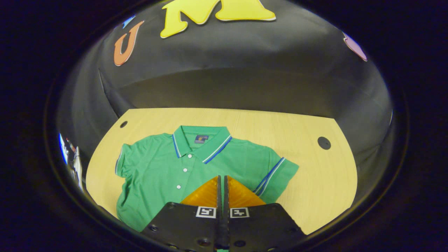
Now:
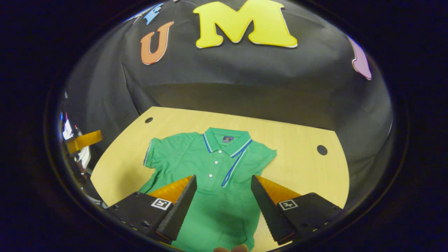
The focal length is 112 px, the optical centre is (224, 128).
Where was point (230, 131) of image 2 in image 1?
[205, 128]
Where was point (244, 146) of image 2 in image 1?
[222, 146]
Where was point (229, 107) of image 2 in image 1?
[203, 99]
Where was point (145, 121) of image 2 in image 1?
[120, 126]
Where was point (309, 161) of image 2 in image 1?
[310, 158]
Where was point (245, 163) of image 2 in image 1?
[223, 170]
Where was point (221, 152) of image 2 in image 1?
[191, 156]
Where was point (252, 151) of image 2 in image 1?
[233, 152]
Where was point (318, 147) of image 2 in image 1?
[319, 139]
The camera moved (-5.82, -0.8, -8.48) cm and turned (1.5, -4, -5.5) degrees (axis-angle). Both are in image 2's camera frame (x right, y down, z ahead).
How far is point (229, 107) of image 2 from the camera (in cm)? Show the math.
Same point in image 1: (203, 99)
Lens distortion: too large to triangulate
Depth by eye: about 47.8 cm
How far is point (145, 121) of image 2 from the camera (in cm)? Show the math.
Same point in image 1: (120, 126)
Lens distortion: too large to triangulate
Depth by eye: about 51.1 cm
